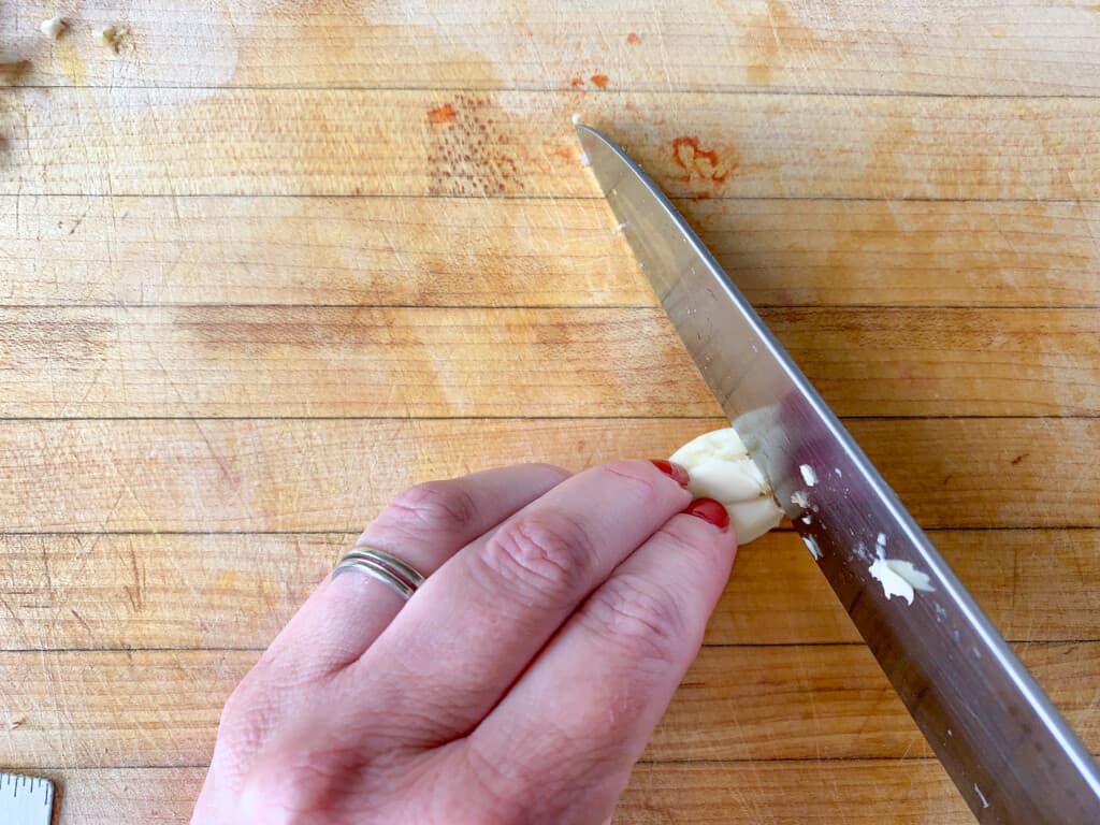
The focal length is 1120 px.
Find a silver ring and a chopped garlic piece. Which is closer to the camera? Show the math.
Silver ring: at (381, 568), depth ≈ 20.4 cm
Chopped garlic piece: at (731, 482), depth ≈ 24.6 cm
Compare the depths: 20.4 < 24.6
Closer to the camera: silver ring
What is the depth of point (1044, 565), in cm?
26.0
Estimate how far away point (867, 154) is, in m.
0.281
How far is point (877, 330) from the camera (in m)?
0.270
